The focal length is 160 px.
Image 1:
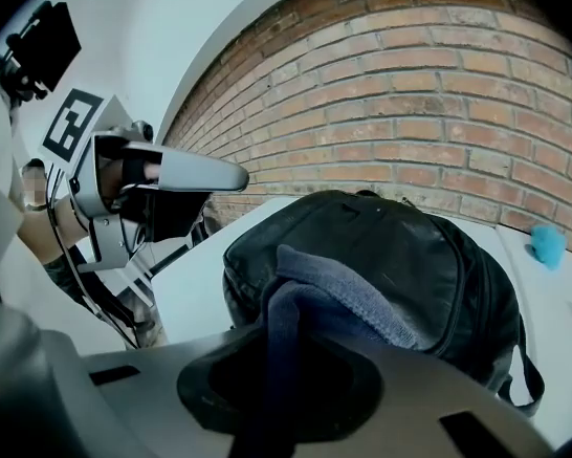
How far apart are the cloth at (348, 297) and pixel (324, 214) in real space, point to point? Somewhere around 16.0 centimeters.
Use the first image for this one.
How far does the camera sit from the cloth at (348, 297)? The cloth at (348, 297) sits about 9.6 centimeters away.
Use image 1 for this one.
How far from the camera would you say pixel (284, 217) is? 26.1 centimeters.
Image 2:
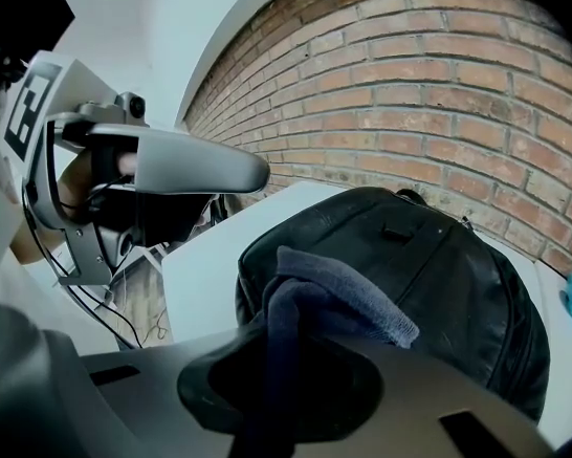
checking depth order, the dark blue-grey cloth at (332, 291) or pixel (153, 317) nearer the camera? The dark blue-grey cloth at (332, 291), I think.
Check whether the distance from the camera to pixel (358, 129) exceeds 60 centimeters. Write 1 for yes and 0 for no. 0
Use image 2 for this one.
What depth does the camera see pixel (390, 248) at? Approximately 13.9 centimeters.
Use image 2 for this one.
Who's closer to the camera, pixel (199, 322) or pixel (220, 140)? Should be pixel (199, 322).
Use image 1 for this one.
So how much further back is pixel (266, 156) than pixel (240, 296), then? About 48.9 centimeters further away.
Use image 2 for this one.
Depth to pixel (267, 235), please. Looks like 19.2 centimeters.
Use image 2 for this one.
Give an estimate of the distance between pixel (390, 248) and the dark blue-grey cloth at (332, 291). roughly 8.6 centimeters
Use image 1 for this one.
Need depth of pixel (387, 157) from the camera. 37.4 centimeters from the camera.
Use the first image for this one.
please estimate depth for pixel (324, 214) Maybe 24.0 centimeters.
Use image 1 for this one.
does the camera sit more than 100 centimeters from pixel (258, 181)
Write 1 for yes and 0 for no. 0
